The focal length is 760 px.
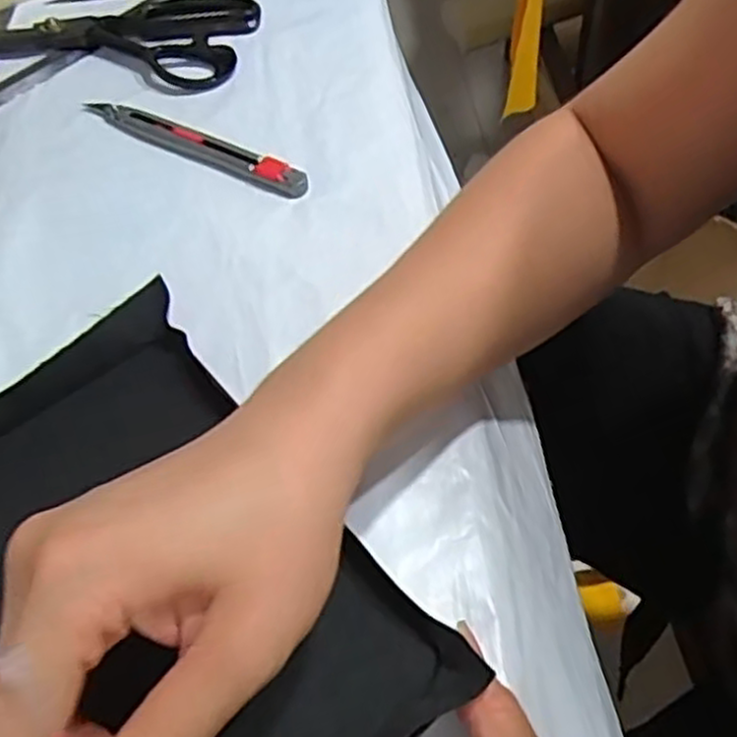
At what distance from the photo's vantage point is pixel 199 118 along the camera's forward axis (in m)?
0.461

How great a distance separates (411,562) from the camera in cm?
30.5

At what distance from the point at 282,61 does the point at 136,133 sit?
108 millimetres

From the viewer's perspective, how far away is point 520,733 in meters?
0.241

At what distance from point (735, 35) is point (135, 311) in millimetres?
264

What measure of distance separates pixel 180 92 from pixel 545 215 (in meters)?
0.280

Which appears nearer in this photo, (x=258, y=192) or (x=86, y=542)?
(x=86, y=542)

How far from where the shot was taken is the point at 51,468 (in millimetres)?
315

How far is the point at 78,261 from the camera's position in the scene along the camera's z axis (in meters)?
0.394

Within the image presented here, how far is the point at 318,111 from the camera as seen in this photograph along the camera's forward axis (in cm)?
46.3

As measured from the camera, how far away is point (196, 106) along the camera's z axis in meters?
0.470

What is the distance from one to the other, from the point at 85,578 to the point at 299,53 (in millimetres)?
401

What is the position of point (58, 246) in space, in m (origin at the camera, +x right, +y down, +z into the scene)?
(-0.160, -0.064, 0.398)

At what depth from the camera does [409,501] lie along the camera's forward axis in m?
0.317

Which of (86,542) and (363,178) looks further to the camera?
(363,178)

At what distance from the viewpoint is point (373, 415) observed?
253mm

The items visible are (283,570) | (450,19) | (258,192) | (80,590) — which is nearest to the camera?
(80,590)

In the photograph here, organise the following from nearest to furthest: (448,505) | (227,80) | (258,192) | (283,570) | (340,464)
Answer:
(283,570), (340,464), (448,505), (258,192), (227,80)

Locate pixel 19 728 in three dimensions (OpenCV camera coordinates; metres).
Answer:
(-0.076, 0.078, 0.179)

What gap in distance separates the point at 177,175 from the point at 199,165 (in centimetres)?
1.3

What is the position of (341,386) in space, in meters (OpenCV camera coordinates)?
(-0.008, 0.005, 0.251)

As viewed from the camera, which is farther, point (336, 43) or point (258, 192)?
point (336, 43)

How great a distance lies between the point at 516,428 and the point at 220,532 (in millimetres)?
203
